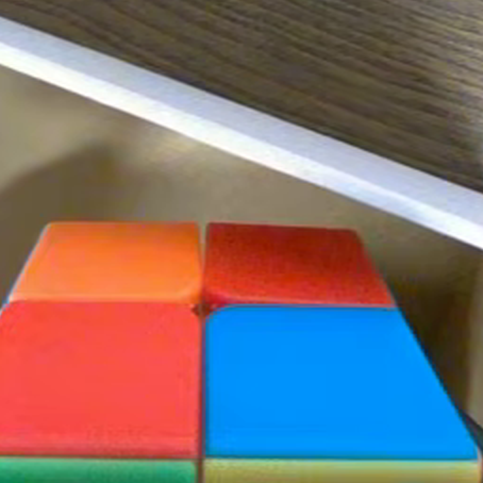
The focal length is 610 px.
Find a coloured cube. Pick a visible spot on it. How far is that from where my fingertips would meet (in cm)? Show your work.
Where the fingertips would meet: pixel (198, 383), depth ≈ 9.5 cm
Coloured cube: pixel (99, 261), depth ≈ 8.9 cm
Ahead = object depth - fingertip depth = 8.9 - 9.5 = -0.6 cm
Right of the fingertips ≈ -1.5 cm
Down from the fingertips ≈ -2.0 cm
Straight-line distance = sqrt(ahead^2 + right^2 + down^2) = sqrt((-0.6)^2 + (-1.5)^2 + (-2.0)^2) = 2.6 cm
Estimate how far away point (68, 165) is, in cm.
18.8
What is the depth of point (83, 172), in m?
0.187
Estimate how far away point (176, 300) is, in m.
0.080
